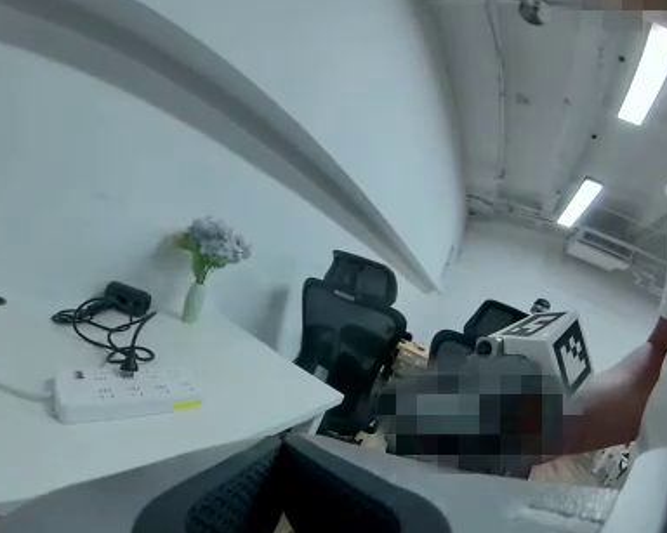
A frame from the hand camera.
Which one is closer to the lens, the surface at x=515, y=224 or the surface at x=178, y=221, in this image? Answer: the surface at x=178, y=221
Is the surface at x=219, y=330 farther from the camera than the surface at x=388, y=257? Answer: no
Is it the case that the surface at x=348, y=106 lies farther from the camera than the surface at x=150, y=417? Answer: yes
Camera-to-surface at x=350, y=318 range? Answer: 112.7 cm
